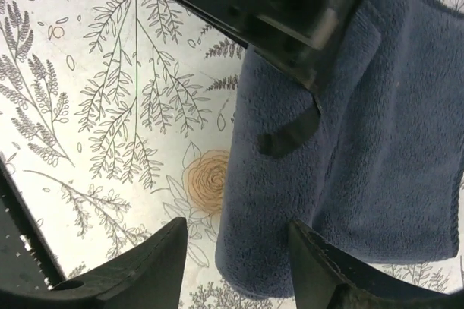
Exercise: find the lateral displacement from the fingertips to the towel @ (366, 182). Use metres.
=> Right by 0.073 metres
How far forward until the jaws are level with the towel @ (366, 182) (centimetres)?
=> 3.9 centimetres
